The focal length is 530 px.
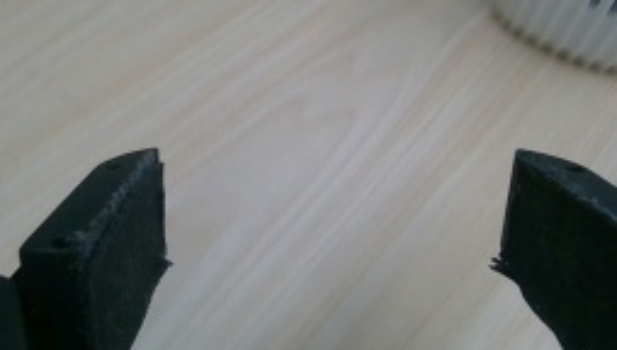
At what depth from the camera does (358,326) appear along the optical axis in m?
0.179

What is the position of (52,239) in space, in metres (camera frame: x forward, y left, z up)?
(0.068, 0.033, -0.008)

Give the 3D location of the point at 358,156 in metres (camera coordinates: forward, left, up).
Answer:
(0.215, -0.020, 0.008)

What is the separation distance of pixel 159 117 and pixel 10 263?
0.079 meters

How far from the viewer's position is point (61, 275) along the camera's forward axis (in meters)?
0.066

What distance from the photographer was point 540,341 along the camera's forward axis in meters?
0.180

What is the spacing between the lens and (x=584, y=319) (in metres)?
0.082

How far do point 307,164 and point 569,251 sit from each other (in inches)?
5.30

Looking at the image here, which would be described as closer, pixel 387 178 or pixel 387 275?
pixel 387 275

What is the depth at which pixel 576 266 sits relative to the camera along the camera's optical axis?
0.274ft

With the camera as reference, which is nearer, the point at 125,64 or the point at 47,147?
the point at 47,147

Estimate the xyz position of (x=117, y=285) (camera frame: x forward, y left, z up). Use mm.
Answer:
(77, 28, -16)

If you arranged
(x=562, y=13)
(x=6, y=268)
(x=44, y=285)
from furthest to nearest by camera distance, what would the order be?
(x=562, y=13) > (x=6, y=268) > (x=44, y=285)

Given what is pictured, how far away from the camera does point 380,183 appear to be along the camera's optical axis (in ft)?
0.686

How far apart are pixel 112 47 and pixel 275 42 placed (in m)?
0.076

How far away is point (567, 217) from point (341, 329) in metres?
0.107

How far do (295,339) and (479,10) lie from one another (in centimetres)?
18.8

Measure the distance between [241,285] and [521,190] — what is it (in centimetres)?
11.2

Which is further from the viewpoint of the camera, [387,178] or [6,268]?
[387,178]

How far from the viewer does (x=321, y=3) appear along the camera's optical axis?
0.264 m

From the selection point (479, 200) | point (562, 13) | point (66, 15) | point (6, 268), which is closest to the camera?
point (6, 268)

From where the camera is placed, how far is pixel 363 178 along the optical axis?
0.687 feet

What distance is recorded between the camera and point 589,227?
0.080m
